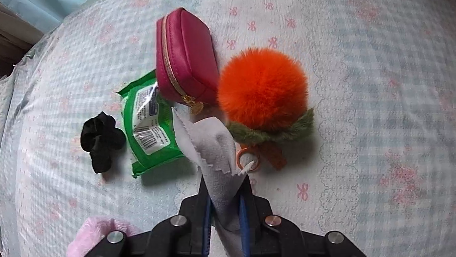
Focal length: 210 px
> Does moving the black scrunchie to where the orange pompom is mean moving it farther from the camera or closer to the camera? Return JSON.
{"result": "closer"}
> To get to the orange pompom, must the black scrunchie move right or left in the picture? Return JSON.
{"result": "right"}
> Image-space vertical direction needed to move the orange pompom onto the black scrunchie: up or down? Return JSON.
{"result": "down"}
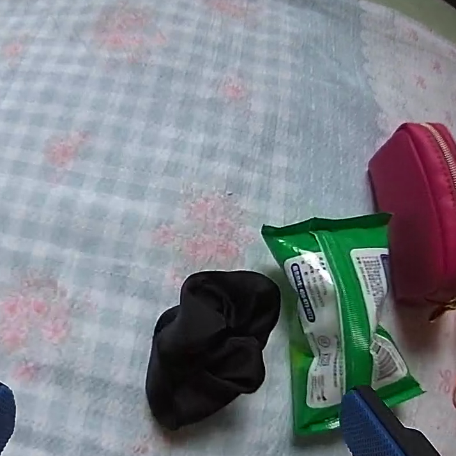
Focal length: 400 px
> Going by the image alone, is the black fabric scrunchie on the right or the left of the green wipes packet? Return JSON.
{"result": "left"}
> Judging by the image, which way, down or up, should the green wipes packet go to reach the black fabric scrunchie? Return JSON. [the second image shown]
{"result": "down"}
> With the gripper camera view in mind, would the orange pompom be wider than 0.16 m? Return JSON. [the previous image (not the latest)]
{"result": false}
